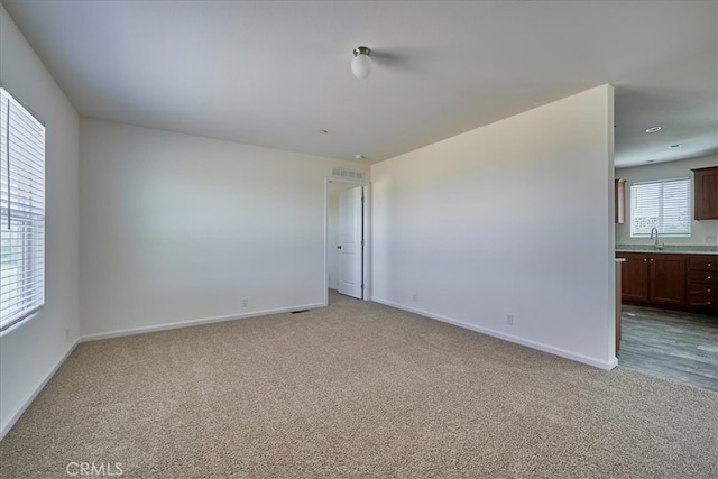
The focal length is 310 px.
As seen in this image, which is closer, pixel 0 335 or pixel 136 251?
pixel 0 335

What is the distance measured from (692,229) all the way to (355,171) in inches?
227

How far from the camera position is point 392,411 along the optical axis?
2.15 m

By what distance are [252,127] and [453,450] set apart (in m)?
3.83

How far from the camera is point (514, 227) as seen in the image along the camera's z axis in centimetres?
361

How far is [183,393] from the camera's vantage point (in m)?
2.39

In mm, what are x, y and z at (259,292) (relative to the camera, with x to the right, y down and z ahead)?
(-1505, 799, 4758)

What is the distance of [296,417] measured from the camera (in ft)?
6.79

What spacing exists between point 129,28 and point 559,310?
426cm

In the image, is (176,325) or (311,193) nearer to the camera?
(176,325)

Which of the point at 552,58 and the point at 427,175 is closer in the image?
the point at 552,58

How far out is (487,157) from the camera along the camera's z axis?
3869 mm

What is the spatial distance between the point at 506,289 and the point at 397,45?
9.34 feet

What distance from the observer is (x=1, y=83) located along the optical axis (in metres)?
1.84

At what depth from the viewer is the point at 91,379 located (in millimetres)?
2613

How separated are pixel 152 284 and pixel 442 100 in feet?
13.3

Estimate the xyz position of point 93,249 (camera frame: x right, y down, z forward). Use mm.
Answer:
(-3072, 117, 3635)

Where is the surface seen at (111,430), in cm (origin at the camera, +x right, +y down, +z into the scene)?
(-153, 118, 194)

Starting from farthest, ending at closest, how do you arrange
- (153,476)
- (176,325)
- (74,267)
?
(176,325) → (74,267) → (153,476)

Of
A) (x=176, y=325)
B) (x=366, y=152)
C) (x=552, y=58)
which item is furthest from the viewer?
(x=366, y=152)

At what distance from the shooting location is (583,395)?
2.36 meters

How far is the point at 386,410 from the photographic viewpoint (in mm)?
2168

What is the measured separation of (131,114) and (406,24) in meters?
3.22
